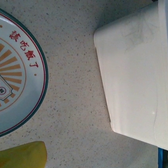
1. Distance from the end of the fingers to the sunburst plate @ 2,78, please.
About 0.205m
